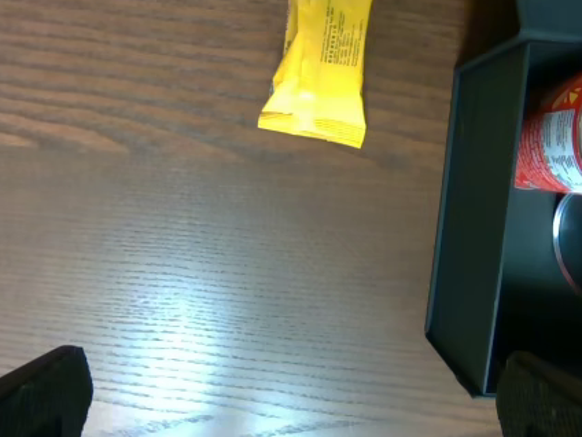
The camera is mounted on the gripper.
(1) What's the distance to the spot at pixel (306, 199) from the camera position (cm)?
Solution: From the lens, the spot at pixel (306, 199) is about 29.6 cm away.
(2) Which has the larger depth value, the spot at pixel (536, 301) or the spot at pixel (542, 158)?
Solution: Of the spot at pixel (536, 301) and the spot at pixel (542, 158), the more distant from the viewpoint is the spot at pixel (536, 301).
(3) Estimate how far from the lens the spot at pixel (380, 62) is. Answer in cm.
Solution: The camera is separated from the spot at pixel (380, 62) by 28.3 cm.
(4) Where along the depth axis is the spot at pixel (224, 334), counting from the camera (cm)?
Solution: From the lens, the spot at pixel (224, 334) is about 30.8 cm away.
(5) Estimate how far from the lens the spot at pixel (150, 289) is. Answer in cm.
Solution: As far as I can tell, the spot at pixel (150, 289) is 30.2 cm from the camera.
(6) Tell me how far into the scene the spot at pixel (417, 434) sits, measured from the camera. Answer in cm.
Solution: Relative to the camera, the spot at pixel (417, 434) sits at a depth of 32.2 cm.
